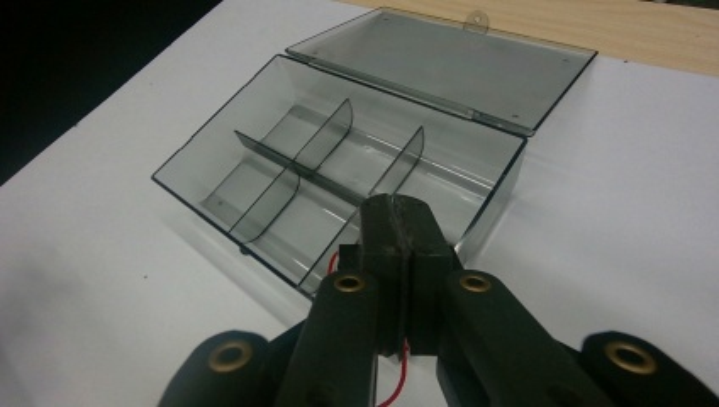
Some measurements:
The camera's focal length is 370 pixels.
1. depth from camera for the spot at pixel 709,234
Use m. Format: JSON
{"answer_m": 0.178}
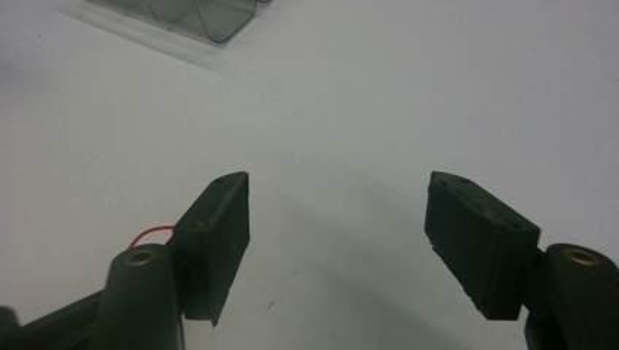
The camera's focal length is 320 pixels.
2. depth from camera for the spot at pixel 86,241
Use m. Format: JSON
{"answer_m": 0.174}
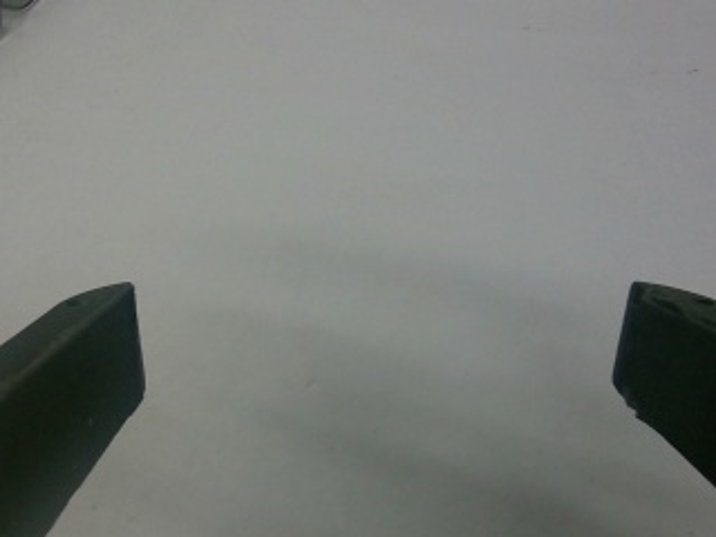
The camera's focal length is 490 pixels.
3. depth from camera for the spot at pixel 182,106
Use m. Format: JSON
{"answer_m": 0.205}
